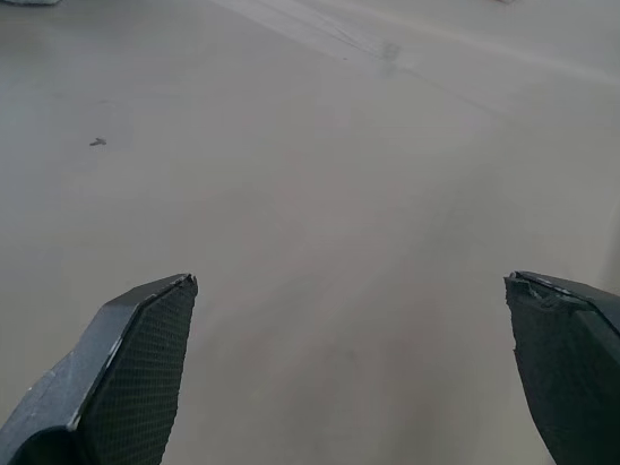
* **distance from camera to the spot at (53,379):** 61mm
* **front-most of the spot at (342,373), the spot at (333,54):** The spot at (342,373)
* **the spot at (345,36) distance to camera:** 370mm
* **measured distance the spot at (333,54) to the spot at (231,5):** 105mm
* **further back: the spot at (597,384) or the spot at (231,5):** The spot at (231,5)
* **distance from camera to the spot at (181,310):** 93mm
